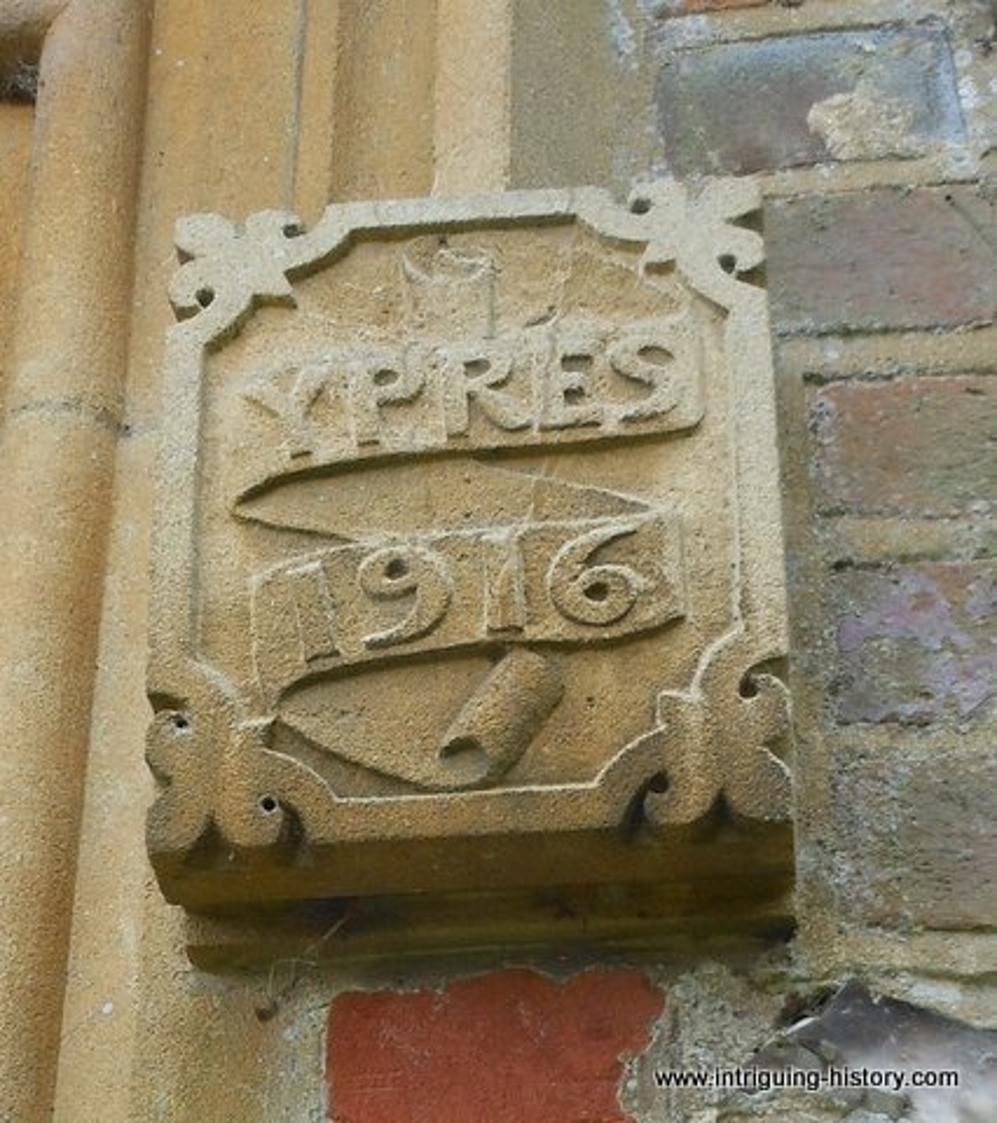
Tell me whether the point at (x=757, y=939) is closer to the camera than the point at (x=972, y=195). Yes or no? Yes.
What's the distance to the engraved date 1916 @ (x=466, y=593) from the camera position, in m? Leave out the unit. 1.38
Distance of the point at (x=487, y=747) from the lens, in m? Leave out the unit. 1.34
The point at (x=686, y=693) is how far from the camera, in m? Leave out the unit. 1.35
